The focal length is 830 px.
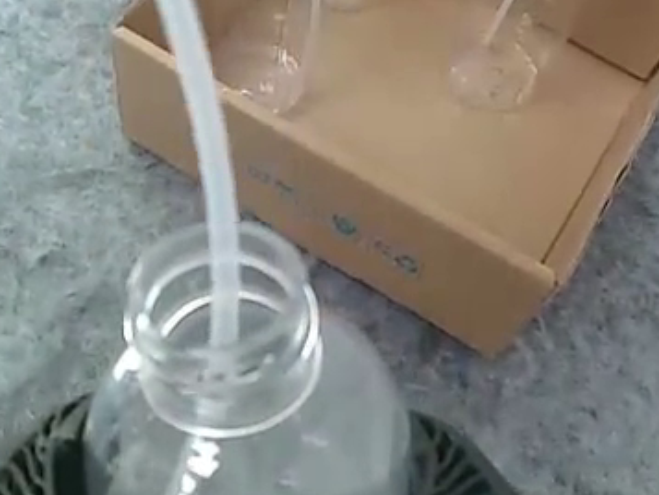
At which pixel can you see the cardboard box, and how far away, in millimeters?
(390, 233), 256 millimeters

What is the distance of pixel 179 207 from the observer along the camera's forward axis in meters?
0.286

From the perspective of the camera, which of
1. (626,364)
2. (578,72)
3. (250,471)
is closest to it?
(250,471)

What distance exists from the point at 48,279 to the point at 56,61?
0.312ft

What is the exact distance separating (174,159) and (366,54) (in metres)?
0.095

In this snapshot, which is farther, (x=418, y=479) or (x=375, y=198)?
(x=375, y=198)

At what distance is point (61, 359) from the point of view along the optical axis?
25.2 cm

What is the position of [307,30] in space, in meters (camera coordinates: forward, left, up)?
(0.324, 0.009, 0.083)

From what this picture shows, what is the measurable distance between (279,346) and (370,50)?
0.840 feet

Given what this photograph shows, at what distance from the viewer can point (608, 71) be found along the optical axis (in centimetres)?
35.0

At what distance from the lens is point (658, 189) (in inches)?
12.72

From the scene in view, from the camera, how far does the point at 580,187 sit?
32.0 cm

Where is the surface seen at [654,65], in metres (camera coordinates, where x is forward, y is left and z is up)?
(0.343, -0.127, 0.071)

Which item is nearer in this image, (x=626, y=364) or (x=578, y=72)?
(x=626, y=364)

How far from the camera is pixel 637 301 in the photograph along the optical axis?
0.297 m

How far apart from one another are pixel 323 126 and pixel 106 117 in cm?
8.1

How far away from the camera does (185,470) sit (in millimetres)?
106

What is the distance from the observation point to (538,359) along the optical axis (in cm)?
27.9
